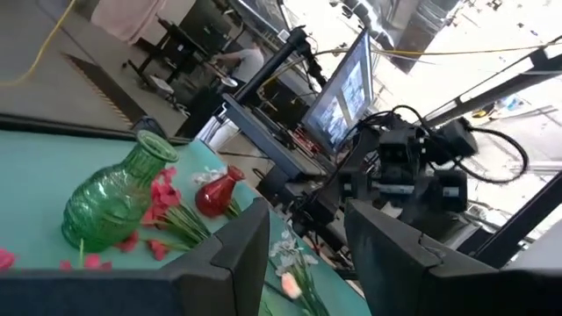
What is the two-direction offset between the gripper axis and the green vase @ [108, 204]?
To line the gripper up with the green vase @ [108, 204] in its own frame, it should move 18.5 cm left and 8.2 cm down.
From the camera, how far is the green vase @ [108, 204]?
The depth is 28.1 cm.
